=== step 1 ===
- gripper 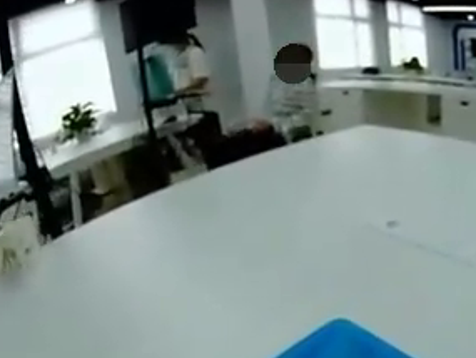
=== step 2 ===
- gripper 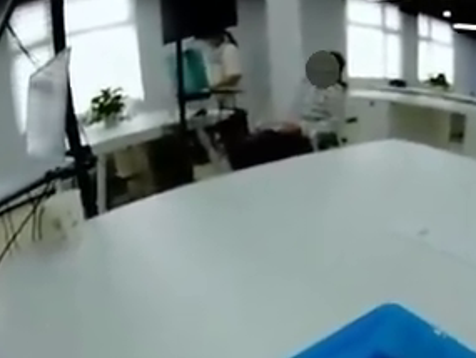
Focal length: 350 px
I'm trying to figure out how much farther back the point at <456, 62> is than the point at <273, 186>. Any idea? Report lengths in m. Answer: 4.88
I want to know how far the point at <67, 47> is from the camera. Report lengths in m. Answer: 0.66
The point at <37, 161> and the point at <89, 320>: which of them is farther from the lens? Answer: point at <37, 161>
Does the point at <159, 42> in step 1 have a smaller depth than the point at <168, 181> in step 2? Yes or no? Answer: Yes.
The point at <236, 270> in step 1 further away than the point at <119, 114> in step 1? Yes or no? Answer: No.
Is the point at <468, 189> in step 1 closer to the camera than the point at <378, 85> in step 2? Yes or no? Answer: Yes.
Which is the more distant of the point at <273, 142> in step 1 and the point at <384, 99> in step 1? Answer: point at <384, 99> in step 1
